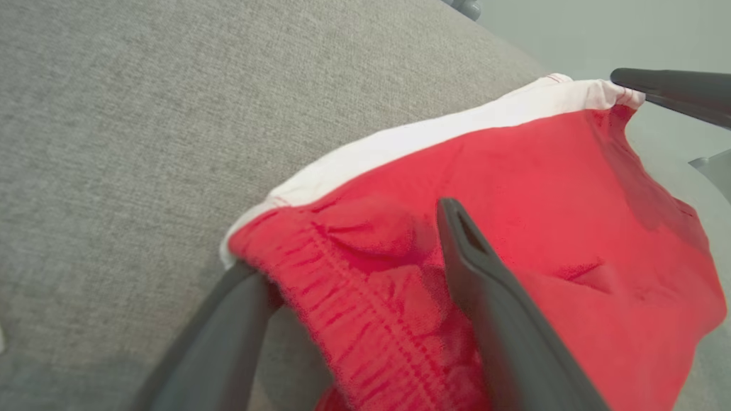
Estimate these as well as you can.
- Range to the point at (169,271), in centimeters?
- 9.5 centimeters
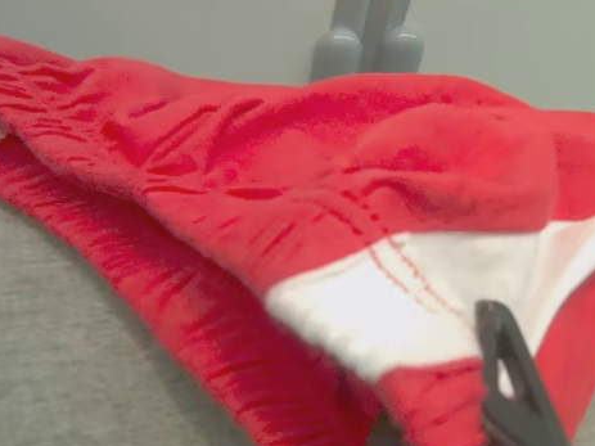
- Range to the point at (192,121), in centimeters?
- 15.2 centimeters
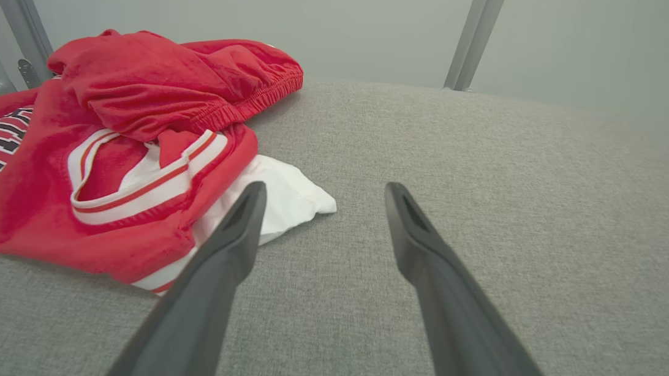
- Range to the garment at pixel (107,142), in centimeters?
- 20.1 centimeters
